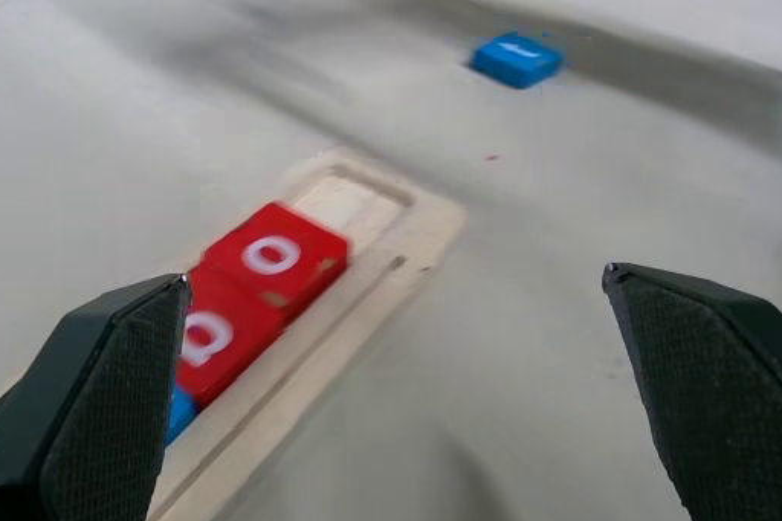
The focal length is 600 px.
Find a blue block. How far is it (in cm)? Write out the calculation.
Location: (510, 58)
Edges: (483, 45), (548, 76)
Apparent size = sqrt((548 - 483)^2 + (76 - 45)^2) = 72 px
Actual size: about 3.2 cm
Depth = focal length * actual size / apparent size = 600 * 3.2 / 72 = 26.7 cm
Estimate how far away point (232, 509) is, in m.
0.126
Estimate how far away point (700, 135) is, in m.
0.239
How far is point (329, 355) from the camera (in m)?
0.157
